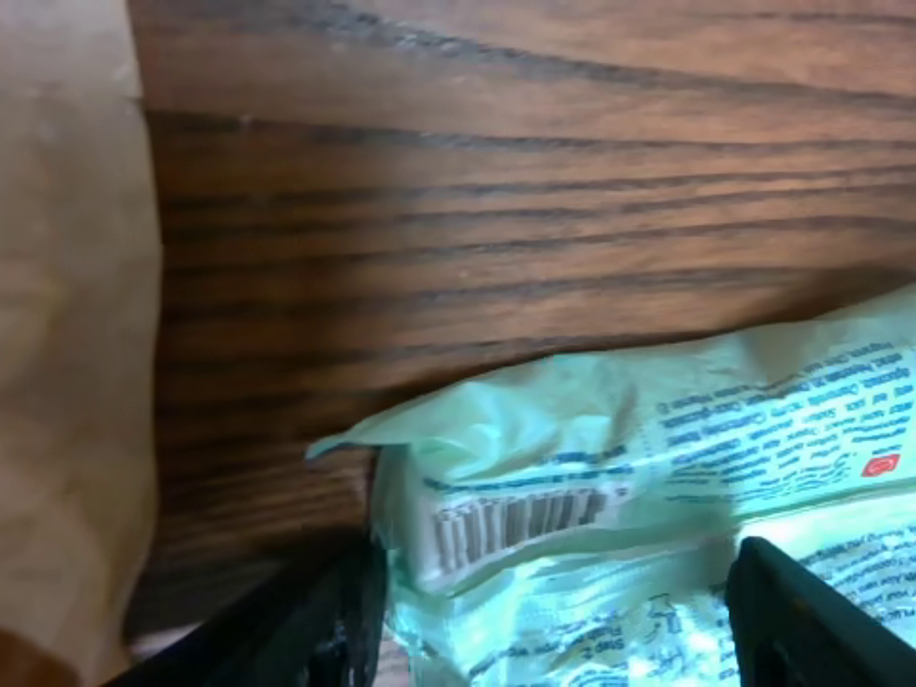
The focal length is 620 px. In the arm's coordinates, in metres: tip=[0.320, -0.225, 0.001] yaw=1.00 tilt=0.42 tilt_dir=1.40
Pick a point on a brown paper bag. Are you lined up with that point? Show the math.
Brown paper bag: pixel (46, 239)
Going straight down, the gripper lands at: (541, 564)
Offset right in the image ≈ -0.057 m
Offset up in the image ≈ 0.050 m
Image right, in the arm's axes = (cos(yaw), sin(yaw)) = (cos(1.00), sin(1.00)) = (0.540, 0.841)
Image up, in the arm's axes = (-sin(yaw), cos(yaw)) = (-0.841, 0.540)
Move = offset right * image right + offset up * image up = -0.057 * (0.540, 0.841) + 0.050 * (-0.841, 0.540) = (-0.073, -0.021) m
New position = tip + move = (0.320, -0.225) + (-0.073, -0.021) = (0.247, -0.246) m
Distance to move = sqrt((-0.073)^2 + (-0.021)^2) = 0.076 m
Lined up (within 0.02 m)? 0.076 >= 0.02, so no
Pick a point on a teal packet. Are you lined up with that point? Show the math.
Teal packet: pixel (840, 436)
Going straight down, the gripper lands at: (541, 564)
Offset right in the image ≈ 0.042 m
Offset up in the image ≈ 0.020 m
Image right, in the arm's axes = (cos(yaw), sin(yaw)) = (cos(1.00), sin(1.00)) = (0.540, 0.841)
Image up, in the arm's axes = (-sin(yaw), cos(yaw)) = (-0.841, 0.540)
Move = offset right * image right + offset up * image up = 0.042 * (0.540, 0.841) + 0.020 * (-0.841, 0.540) = (0.006, 0.046) m
New position = tip + move = (0.320, -0.225) + (0.006, 0.046) = (0.326, -0.179) m
Distance to move = sqrt(0.006^2 + 0.046^2) = 0.046 m
Lined up (within 0.02 m)? 0.046 >= 0.02, so no
